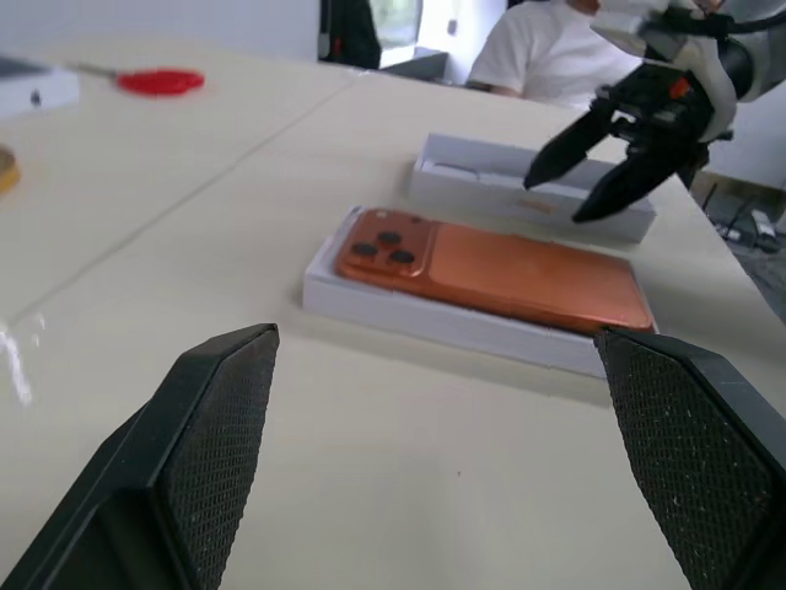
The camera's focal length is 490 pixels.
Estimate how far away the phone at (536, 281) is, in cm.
25.6
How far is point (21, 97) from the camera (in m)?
0.432
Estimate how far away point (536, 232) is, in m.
0.356
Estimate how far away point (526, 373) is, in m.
0.232
